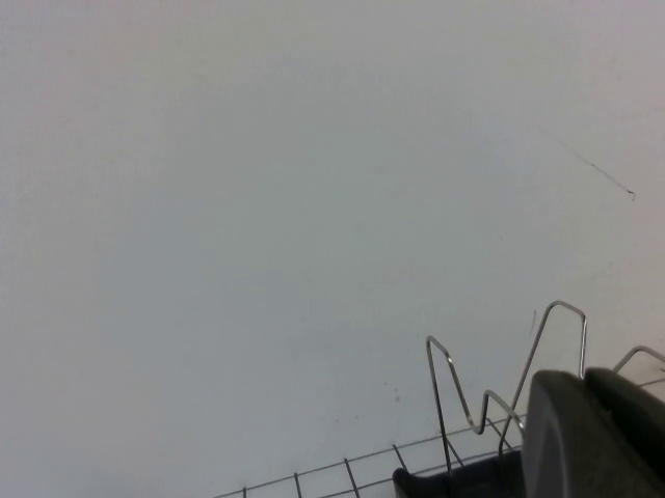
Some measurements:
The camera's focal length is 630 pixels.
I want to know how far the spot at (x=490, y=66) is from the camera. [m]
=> roughly 0.53 m
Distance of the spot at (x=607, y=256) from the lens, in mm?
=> roughly 631 mm
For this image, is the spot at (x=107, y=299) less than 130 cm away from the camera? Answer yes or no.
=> yes
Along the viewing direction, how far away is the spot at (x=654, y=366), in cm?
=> roughly 71 cm
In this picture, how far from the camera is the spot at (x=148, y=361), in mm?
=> roughly 572 mm
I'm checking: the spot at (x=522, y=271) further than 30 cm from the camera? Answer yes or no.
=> yes
